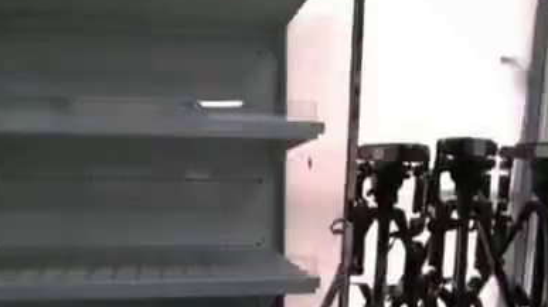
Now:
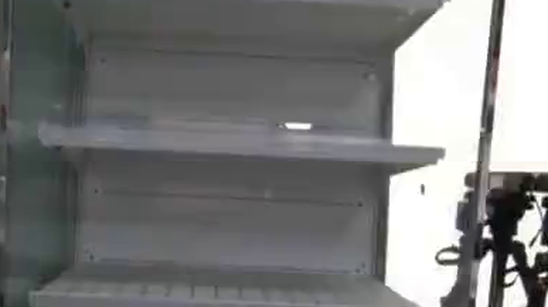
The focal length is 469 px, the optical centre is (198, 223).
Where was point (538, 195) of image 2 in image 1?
[413, 165]
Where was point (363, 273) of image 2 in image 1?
[264, 246]
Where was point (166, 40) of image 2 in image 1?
[57, 18]
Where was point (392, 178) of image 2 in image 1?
[289, 153]
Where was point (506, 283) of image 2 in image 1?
[388, 248]
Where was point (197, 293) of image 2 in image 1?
[94, 275]
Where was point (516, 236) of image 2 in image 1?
[397, 204]
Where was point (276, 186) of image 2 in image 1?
[177, 164]
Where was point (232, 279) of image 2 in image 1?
[134, 259]
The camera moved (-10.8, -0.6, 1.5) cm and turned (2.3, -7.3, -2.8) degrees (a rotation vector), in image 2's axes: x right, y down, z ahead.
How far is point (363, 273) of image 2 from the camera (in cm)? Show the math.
Match in image 1: (264, 246)
Lens distortion: small
Corrected for the turn = (264, 246) rotated by (-2.3, 7.3, 2.8) degrees = (325, 271)
Parallax in x = 325 - 363 = -38 px
Pixels from centre = 325 - 198 = 127 px
Depth = (focal length · move right - pixels from centre · move ahead) / parallax = (469 · (-10.8) - 127 · 1.5) / (-38) = (-5065.2 - 190.5) / (-38) = -5255.7 / (-38) = 138.3 cm
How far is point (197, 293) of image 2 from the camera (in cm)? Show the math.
Match in image 1: (94, 275)
Lens distortion: small
Corrected for the turn = (94, 275) rotated by (-2.3, 7.3, 2.8) degrees = (152, 289)
Parallax in x = 152 - 197 = -45 px
Pixels from centre = 152 - 198 = -46 px
Depth = (focal length · move right - pixels from centre · move ahead) / parallax = (469 · (-10.8) - (-46) · 1.5) / (-45) = (-5065.2 - (-69)) / (-45) = -4996.2 / (-45) = 111.0 cm
